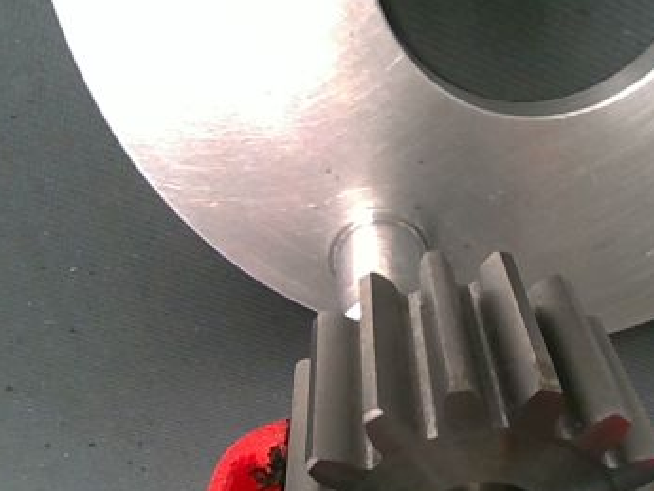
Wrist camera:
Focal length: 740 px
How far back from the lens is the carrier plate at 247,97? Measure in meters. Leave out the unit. 0.111
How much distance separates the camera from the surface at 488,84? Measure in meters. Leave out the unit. 0.115
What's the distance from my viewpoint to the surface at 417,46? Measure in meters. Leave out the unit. 0.113
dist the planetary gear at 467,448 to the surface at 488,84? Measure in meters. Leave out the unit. 0.064
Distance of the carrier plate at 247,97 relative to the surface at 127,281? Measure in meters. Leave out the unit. 0.042
